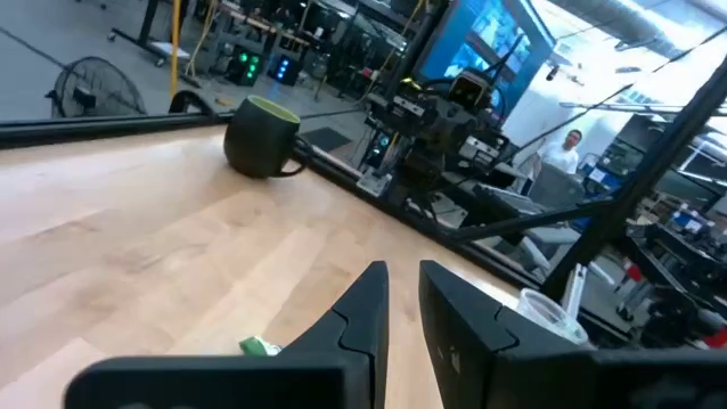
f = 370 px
- more distant: the spot at (79, 38) or the spot at (335, 92): The spot at (335, 92)
- nearest to cam (the spot at (207, 49)|the spot at (351, 87)): The spot at (207, 49)
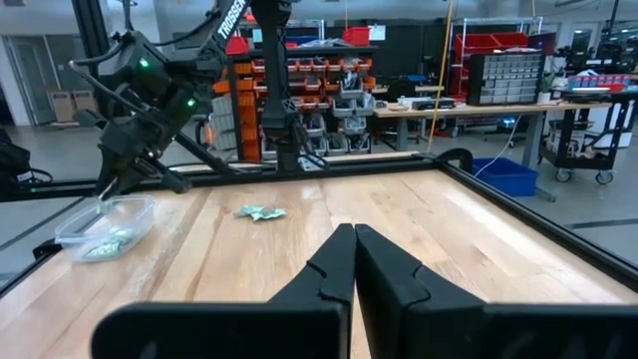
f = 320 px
- more distant: the spot at (159, 147) or the spot at (79, 158): The spot at (79, 158)
- nearest to cam (the spot at (526, 152)|the spot at (416, 334)): The spot at (416, 334)
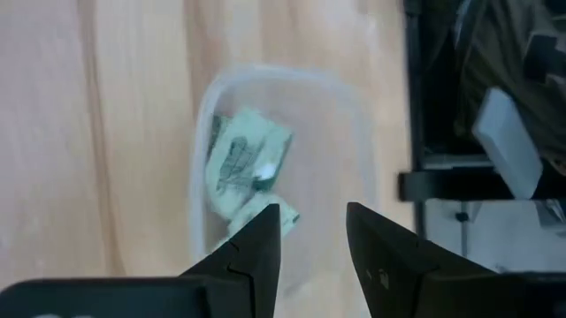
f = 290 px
- more distant: the spot at (525, 236) or the spot at (237, 140): The spot at (525, 236)
- nearest to cam (the spot at (529, 180)|the spot at (210, 194)): The spot at (210, 194)
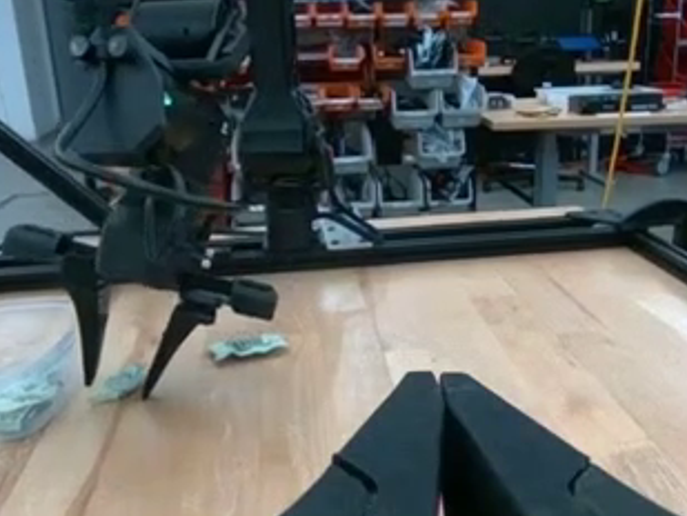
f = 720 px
- more distant: the spot at (261, 328) or the spot at (425, 192): The spot at (425, 192)
- nearest to cam (the spot at (385, 443)|the spot at (648, 170)): The spot at (385, 443)
